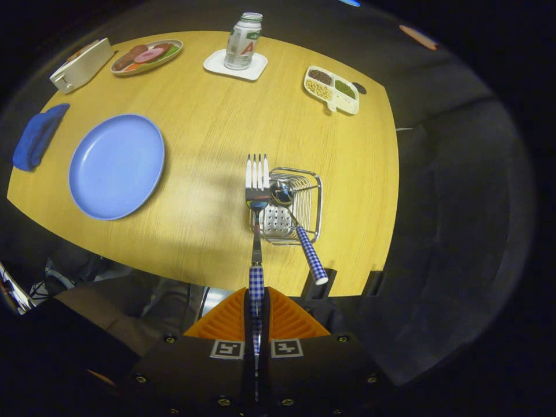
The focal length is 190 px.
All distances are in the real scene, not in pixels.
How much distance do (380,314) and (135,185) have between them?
789 mm

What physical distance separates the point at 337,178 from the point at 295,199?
0.112 m

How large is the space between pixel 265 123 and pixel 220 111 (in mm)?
92

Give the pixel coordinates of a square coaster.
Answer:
(217, 63)

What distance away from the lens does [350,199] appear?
38.8 centimetres

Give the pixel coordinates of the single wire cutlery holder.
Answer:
(296,207)

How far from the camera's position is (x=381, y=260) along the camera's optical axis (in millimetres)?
423

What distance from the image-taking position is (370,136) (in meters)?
0.416

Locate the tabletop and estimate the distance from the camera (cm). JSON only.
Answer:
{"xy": [208, 132], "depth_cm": 30.2}

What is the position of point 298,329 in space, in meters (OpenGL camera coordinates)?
(0.012, -0.071, -0.078)

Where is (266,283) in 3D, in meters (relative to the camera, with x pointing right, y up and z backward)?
(-0.020, -0.163, -0.333)

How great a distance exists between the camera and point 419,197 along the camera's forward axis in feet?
1.575

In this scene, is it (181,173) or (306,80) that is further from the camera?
(306,80)

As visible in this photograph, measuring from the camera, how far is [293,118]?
353 millimetres

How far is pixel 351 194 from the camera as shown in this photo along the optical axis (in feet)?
1.279

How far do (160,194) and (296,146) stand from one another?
0.887 ft

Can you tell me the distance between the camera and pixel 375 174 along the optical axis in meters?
0.414

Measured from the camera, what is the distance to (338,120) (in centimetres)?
38.7

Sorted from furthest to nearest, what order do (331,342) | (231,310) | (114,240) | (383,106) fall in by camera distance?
(383,106)
(114,240)
(231,310)
(331,342)

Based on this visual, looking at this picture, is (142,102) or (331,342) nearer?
(331,342)
